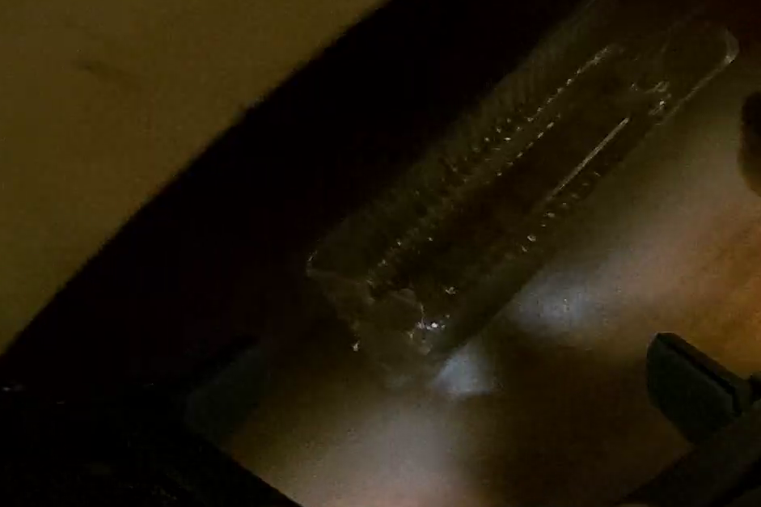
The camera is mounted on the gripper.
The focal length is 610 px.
<question>Estimate how far from the lens the tray at pixel <514, 178> is. Answer in cm. Leave out the unit.</question>
<answer>23.8</answer>
<question>Is the tray at pixel <514, 178>'s width under 3 centimetres? Yes or no?</question>
<answer>No</answer>
